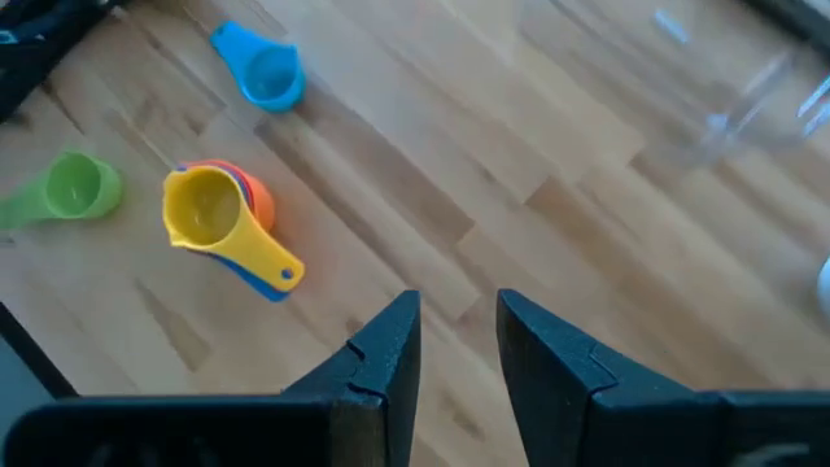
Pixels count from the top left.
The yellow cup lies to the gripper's left.
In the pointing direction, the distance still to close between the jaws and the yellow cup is 27.2 cm.
